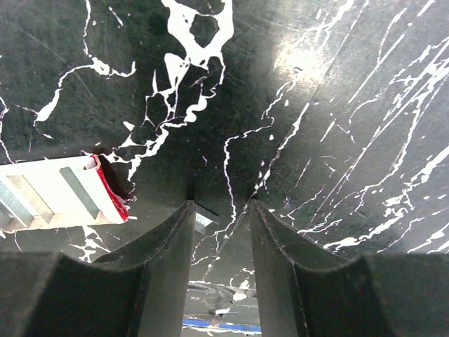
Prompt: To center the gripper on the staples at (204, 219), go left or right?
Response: Left

